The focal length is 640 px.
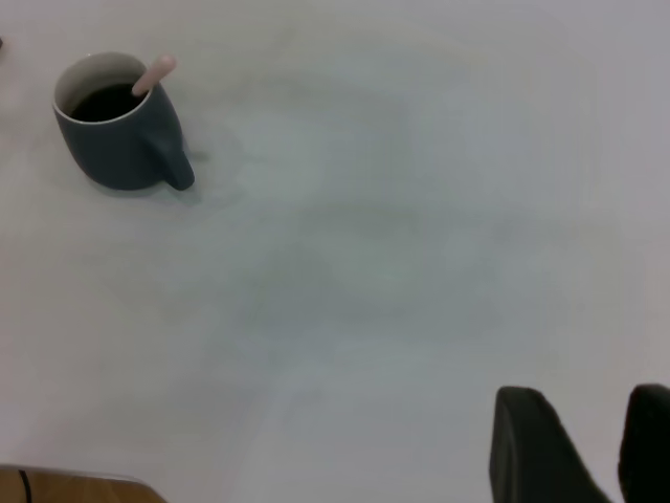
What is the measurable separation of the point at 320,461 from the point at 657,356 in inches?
10.77

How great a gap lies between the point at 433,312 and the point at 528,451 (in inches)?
16.73

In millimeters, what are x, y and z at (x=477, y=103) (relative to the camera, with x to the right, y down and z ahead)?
(146, -151, 628)

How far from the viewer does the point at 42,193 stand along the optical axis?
1.888ft

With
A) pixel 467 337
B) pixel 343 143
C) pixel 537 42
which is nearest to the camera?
pixel 467 337

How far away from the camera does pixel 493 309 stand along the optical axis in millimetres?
519

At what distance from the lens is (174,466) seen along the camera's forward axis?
0.459 m

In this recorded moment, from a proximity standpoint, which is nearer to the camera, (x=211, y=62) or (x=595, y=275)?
(x=595, y=275)

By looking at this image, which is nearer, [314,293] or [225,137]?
[314,293]

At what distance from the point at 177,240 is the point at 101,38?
26.8 centimetres

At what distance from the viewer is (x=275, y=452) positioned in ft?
1.522

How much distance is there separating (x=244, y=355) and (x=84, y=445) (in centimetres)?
13.1

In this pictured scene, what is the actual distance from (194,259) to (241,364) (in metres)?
0.104

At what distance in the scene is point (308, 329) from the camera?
0.510 metres

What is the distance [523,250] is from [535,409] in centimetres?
45.4

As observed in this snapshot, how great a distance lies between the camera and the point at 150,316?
1.694ft

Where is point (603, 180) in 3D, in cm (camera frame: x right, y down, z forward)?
(24.8, -6.9, 58.1)

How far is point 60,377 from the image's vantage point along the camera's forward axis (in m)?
0.492

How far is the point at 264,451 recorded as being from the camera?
46.4cm

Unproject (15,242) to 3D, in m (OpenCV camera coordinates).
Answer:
(-0.269, -0.012, 0.550)

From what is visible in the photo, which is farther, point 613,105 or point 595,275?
point 613,105

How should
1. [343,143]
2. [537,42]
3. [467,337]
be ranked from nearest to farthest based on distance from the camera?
1. [467,337]
2. [343,143]
3. [537,42]

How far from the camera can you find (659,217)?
0.563 metres
